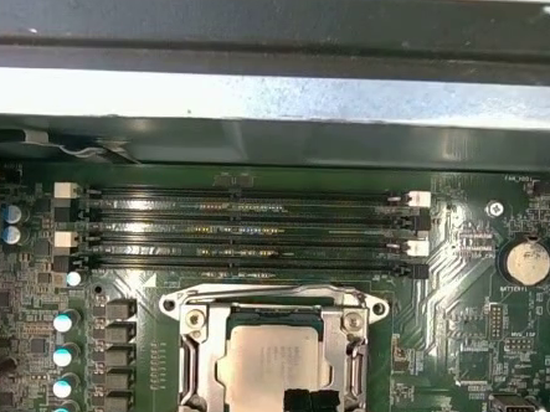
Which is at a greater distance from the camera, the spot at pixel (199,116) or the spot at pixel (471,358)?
The spot at pixel (471,358).
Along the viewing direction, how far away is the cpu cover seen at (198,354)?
Roughly 0.214 metres.
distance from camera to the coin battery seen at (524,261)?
That's 0.218 metres.
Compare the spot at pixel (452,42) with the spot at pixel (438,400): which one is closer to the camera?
the spot at pixel (452,42)
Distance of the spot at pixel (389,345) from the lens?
Its depth is about 0.221 metres.
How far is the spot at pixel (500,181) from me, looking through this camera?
It's 0.223 metres away.
